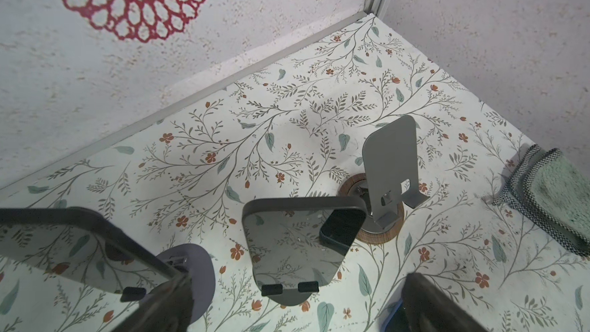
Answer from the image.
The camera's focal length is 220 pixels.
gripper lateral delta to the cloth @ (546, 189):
34.8 centimetres to the right
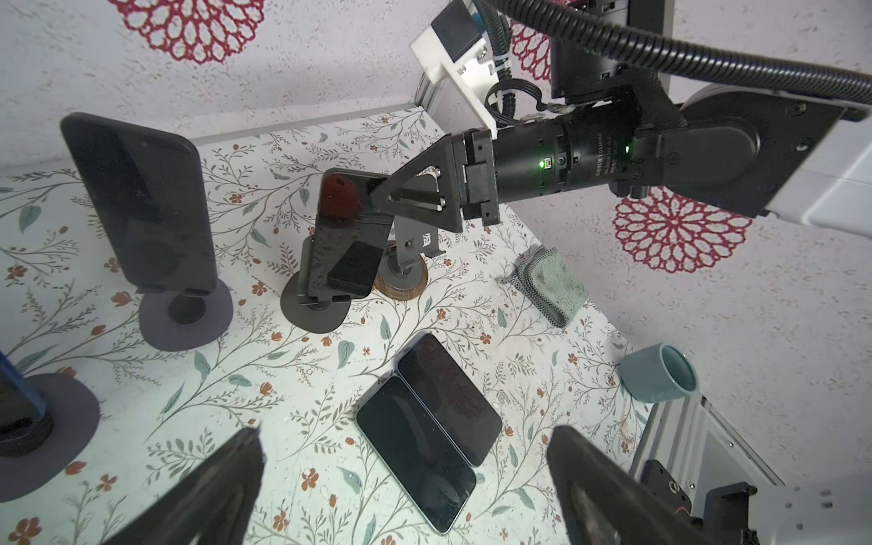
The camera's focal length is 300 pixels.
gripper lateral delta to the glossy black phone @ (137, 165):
18.3 centimetres to the left
